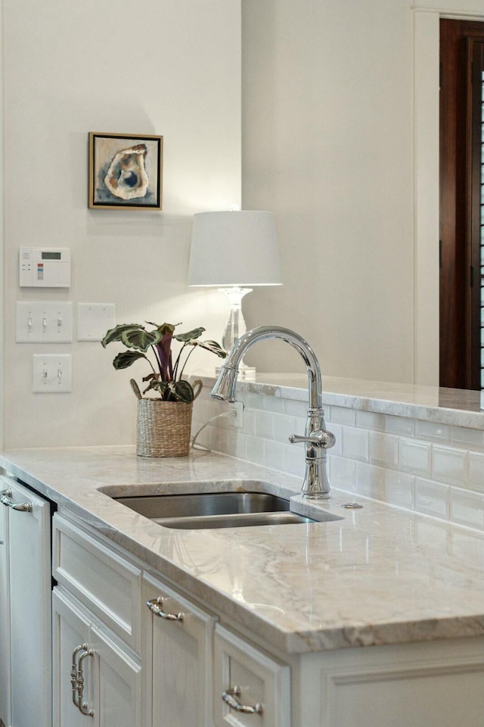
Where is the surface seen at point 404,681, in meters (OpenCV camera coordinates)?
(0.20, 0.39, 1.11)

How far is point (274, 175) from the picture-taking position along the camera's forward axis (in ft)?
10.8

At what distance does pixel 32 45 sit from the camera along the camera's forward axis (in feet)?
9.28

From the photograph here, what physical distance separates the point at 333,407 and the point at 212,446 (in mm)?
804

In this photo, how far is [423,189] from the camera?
3.46 metres

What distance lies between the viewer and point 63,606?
2.05 metres

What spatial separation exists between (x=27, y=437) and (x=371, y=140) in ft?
5.43

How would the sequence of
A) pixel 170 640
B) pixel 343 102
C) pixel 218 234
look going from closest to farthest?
1. pixel 170 640
2. pixel 218 234
3. pixel 343 102

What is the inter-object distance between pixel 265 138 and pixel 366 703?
2.49 meters

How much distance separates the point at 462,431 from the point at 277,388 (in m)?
0.76

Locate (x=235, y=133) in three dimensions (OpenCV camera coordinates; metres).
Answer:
(-0.02, -0.76, 3.03)

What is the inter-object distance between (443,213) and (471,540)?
2.22m

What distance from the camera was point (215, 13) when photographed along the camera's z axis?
2986 mm

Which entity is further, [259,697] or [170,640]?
[170,640]

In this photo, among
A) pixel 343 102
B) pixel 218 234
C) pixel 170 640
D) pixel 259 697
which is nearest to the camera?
pixel 259 697

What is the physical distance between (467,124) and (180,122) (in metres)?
1.22

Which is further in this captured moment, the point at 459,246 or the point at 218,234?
the point at 459,246

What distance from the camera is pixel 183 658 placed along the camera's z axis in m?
1.39

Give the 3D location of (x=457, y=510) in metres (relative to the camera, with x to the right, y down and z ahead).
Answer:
(0.39, 0.26, 1.64)

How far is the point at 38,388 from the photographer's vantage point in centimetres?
286

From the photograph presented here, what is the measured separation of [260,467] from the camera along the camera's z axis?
2.41 meters

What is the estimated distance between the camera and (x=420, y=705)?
1.13 meters
